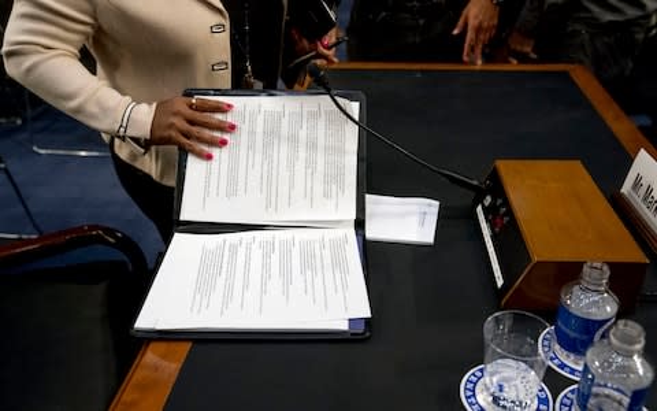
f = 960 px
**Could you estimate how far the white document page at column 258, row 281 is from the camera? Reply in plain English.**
Roughly 1.28 m from the viewpoint.

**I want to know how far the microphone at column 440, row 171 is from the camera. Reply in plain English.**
1.46 m or so.

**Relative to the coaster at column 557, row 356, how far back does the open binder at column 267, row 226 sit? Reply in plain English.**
0.21 m farther.

